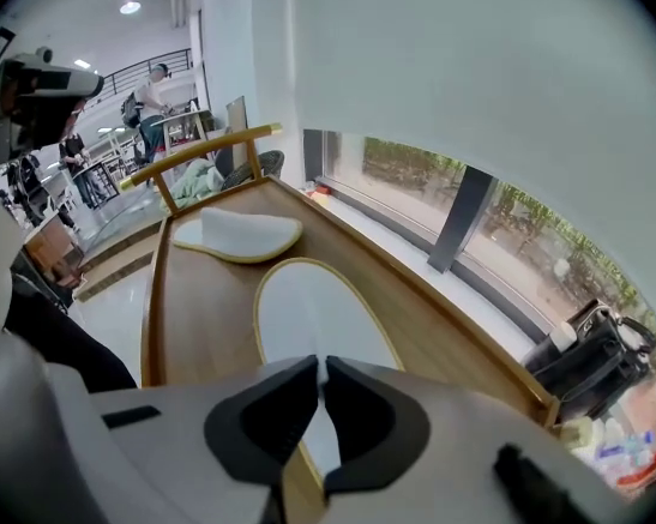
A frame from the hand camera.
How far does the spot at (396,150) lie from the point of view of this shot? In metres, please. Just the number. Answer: 0.735
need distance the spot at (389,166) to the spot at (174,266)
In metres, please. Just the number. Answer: 0.921
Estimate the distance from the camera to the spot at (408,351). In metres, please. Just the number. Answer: 0.145
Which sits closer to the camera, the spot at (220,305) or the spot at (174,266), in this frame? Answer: spot at (220,305)
